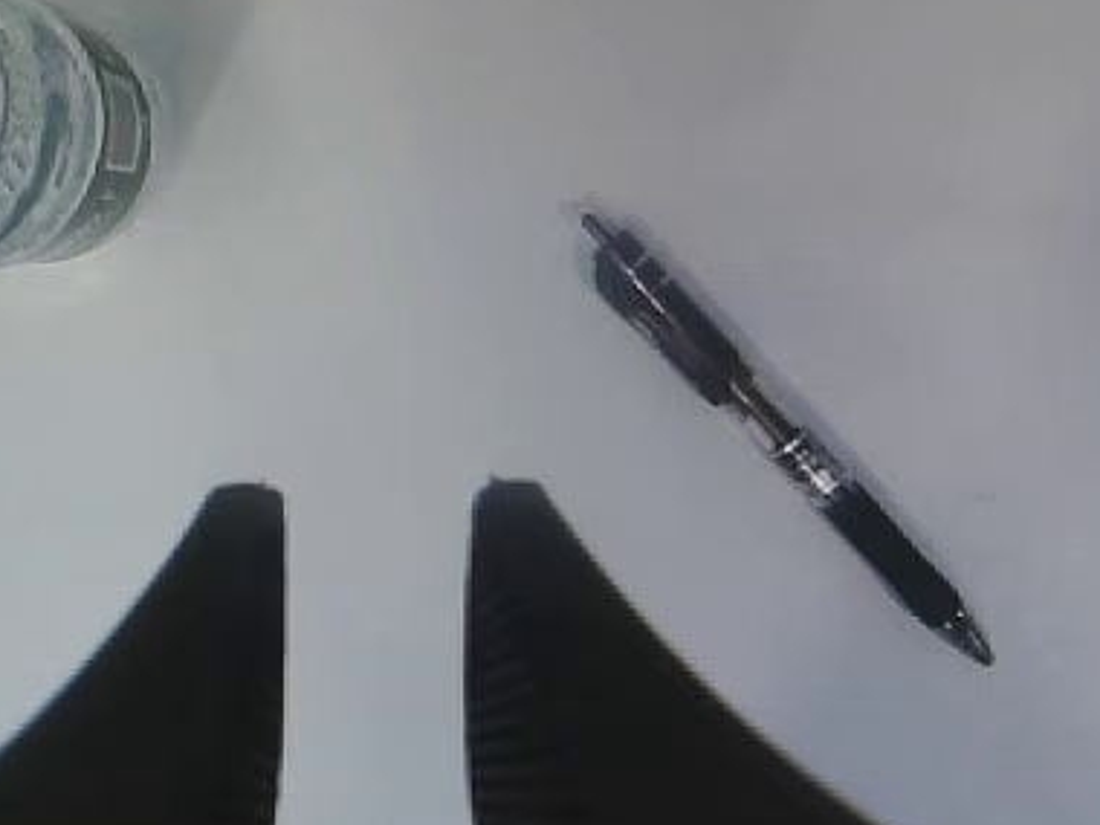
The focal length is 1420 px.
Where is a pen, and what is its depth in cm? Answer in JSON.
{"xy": [632, 282], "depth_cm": 35.6}
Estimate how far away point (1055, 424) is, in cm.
35.8
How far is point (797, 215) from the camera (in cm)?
36.1
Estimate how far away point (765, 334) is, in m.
0.361
